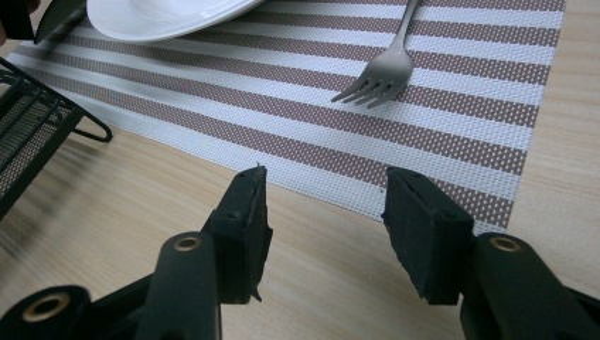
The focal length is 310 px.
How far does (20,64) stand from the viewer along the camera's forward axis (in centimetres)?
30.1

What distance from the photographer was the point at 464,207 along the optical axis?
12.0 cm

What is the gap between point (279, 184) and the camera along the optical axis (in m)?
0.15

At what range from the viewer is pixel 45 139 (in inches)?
6.96

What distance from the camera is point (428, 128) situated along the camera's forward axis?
0.459 feet

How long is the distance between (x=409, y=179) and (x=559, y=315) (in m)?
0.04

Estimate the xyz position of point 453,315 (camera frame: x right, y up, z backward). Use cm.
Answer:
(5.3, -5.0, -10.6)

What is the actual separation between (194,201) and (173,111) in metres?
0.07

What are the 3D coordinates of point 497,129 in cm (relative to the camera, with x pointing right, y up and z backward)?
(8.4, 1.7, -13.0)

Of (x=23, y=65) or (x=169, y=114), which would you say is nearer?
(x=169, y=114)

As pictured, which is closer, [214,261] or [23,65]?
[214,261]

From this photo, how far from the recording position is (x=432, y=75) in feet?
0.50

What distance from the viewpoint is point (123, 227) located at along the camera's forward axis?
0.550ft

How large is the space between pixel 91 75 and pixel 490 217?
293 millimetres

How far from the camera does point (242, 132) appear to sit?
0.17 metres

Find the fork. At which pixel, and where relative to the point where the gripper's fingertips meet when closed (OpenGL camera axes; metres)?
(385, 70), offset (0.035, 0.058, -0.045)

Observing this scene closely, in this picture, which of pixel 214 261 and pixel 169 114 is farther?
pixel 169 114

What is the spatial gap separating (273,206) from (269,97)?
2.66 inches
